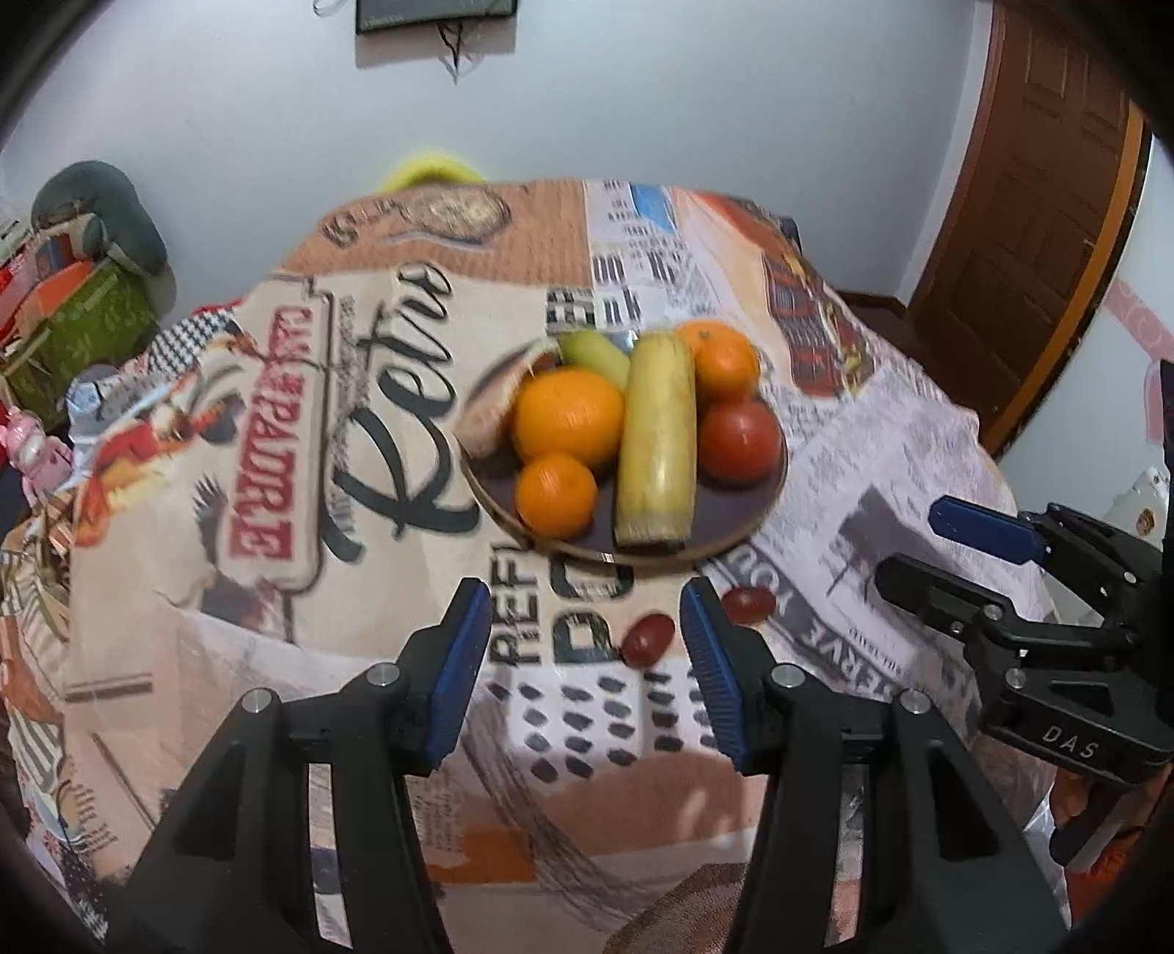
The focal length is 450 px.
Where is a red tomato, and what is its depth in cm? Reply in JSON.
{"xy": [739, 442], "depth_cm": 22.4}
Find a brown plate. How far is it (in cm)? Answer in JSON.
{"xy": [727, 514], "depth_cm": 22.7}
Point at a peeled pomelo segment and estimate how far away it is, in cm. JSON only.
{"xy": [478, 428], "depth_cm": 21.3}
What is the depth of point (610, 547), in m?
0.20
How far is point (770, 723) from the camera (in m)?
0.07
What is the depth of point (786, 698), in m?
0.07
